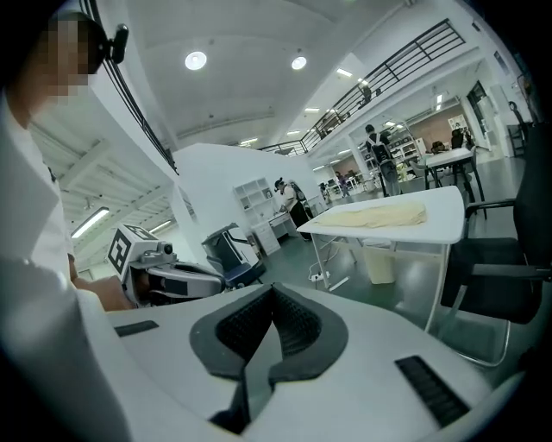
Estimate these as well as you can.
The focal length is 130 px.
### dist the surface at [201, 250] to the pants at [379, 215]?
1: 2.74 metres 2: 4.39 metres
1

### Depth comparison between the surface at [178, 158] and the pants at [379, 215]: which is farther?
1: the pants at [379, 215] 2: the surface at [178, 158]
2

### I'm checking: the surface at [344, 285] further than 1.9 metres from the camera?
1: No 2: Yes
1

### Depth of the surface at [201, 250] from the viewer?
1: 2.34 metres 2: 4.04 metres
1

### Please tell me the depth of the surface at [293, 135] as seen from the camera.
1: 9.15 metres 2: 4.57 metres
1

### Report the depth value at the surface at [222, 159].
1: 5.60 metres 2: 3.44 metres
2

